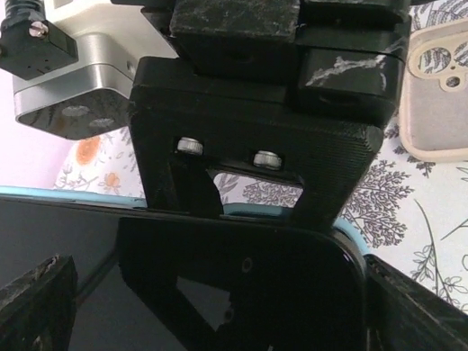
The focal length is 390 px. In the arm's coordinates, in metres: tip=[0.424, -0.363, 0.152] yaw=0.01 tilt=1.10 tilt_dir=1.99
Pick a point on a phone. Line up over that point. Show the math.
Phone: pixel (261, 272)
Going straight down, the gripper lands at: (387, 315)
Offset right in the picture ≈ 0.011 m (as if seen from straight overhead; perspective puts the point's pixel left of the landing spot)
Offset up in the picture ≈ 0.001 m
Picture right, in the arm's axes = (cos(yaw), sin(yaw)) = (cos(0.01), sin(0.01)) = (1.000, 0.010)
Picture up, in the arm's axes = (-sin(yaw), cos(yaw)) = (-0.010, 1.000)
Move = offset right · picture right + offset up · picture up = 0.011 · (1.000, 0.010) + 0.001 · (-0.010, 1.000) = (0.011, 0.001) m
Target = tip + move = (0.424, -0.363) + (0.011, 0.001) = (0.435, -0.362) m
Distance to move = √(0.011² + 0.001²) = 0.011 m
Lined up already (within 0.02 m)? 0.011 < 0.02, so yes
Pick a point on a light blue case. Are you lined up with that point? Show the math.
Light blue case: pixel (94, 200)
Going straight down, the gripper lands at: (387, 315)
Offset right in the picture ≈ -0.035 m
Offset up in the picture ≈ 0.024 m
Picture right, in the arm's axes = (cos(yaw), sin(yaw)) = (cos(0.01), sin(0.01)) = (1.000, 0.010)
Picture up, in the arm's axes = (-sin(yaw), cos(yaw)) = (-0.010, 1.000)
Move = offset right · picture right + offset up · picture up = -0.035 · (1.000, 0.010) + 0.024 · (-0.010, 1.000) = (-0.035, 0.024) m
Target = tip + move = (0.424, -0.363) + (-0.035, 0.024) = (0.389, -0.339) m
Distance to move = √((-0.035)² + 0.024²) = 0.042 m
Lined up (within 0.02 m)? 0.042 ≥ 0.02, so no
